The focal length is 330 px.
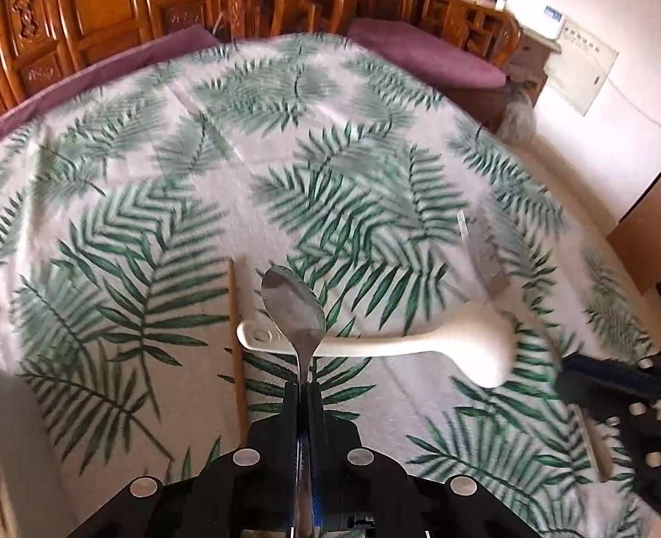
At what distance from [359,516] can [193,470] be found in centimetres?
10.9

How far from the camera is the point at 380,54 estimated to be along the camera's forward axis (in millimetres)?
662

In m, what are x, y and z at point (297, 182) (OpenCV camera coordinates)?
(-0.025, -0.066, 0.246)

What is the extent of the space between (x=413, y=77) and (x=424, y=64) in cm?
40.7

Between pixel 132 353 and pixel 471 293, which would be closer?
pixel 132 353

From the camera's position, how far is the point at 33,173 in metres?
0.23

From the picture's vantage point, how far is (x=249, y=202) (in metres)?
0.23

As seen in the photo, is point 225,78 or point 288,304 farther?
point 225,78

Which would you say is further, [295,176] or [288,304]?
[295,176]

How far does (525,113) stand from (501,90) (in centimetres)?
58.4

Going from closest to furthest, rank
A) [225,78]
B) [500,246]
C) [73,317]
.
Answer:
[73,317] < [500,246] < [225,78]

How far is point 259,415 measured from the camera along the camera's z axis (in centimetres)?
15.2

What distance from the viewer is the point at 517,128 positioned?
1.31m

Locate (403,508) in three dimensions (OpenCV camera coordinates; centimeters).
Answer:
(1.7, 5.2, 5.7)

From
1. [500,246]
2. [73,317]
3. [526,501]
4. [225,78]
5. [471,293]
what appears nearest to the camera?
[526,501]

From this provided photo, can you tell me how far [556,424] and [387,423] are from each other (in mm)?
127

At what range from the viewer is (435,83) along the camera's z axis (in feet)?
2.41

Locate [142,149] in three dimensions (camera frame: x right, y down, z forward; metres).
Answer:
(-0.170, -0.117, 0.256)

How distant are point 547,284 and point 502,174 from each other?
5.26 inches

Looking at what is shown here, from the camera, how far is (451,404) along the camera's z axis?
0.17m

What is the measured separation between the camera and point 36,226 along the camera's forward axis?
19.6 cm

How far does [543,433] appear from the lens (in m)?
0.16

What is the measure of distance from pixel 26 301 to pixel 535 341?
1.208ft
